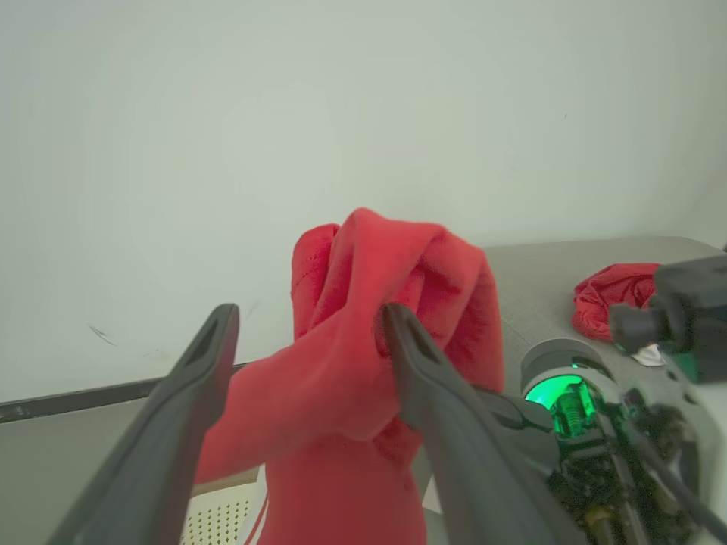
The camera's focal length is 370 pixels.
Q: Compared with the cream perforated plastic laundry basket near (220, 514), is the spot at pixel (668, 116) closer to the camera? Write 1 for yes and 0 for no. Don't guess: give "unknown" if it isn't shown.
A: 0
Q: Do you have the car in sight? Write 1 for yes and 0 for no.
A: 0
